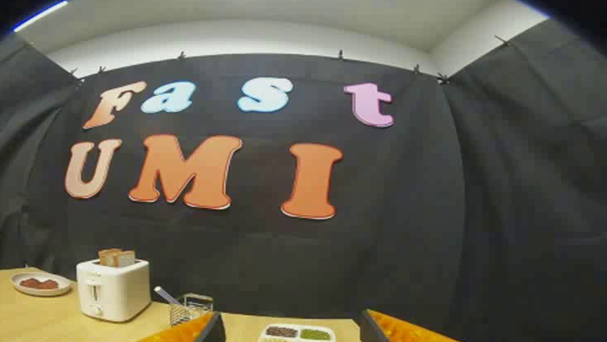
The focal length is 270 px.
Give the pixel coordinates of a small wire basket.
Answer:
[190,309]

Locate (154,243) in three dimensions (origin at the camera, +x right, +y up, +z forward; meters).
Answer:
(-0.457, -0.238, 0.685)

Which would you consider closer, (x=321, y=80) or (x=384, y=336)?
(x=384, y=336)

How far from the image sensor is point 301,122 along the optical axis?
847 millimetres

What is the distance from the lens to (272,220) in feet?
2.41

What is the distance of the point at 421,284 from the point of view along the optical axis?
685mm

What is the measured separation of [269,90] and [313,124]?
214 mm

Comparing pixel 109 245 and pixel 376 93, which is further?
pixel 376 93

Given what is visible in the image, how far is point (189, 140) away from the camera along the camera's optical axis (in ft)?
2.63

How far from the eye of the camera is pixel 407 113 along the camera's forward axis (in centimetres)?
89.6

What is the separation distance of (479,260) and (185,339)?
868 mm

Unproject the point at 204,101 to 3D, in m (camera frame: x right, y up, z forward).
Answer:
(-0.335, 0.292, 0.857)

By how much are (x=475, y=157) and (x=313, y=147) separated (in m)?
0.57

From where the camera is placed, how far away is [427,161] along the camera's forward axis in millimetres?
820

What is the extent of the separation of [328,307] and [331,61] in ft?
3.25

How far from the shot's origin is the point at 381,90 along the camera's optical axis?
0.93 metres

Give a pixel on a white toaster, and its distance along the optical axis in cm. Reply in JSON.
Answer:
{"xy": [112, 288], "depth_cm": 40.8}

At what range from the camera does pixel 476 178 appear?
76.3 centimetres

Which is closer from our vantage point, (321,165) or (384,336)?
(384,336)
